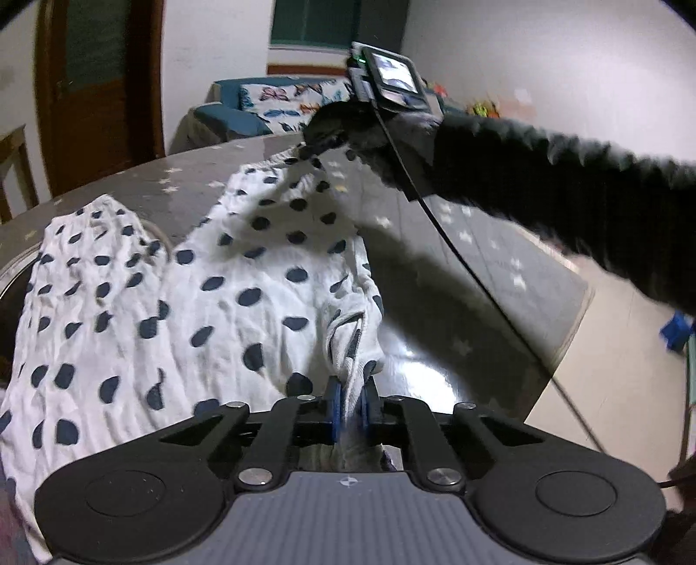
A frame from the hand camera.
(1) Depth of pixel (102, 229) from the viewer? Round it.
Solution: 32 cm
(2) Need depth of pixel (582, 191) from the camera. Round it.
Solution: 20 cm
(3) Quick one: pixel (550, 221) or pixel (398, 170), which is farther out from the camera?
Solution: Pixel (398, 170)
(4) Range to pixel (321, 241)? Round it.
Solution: 31 cm
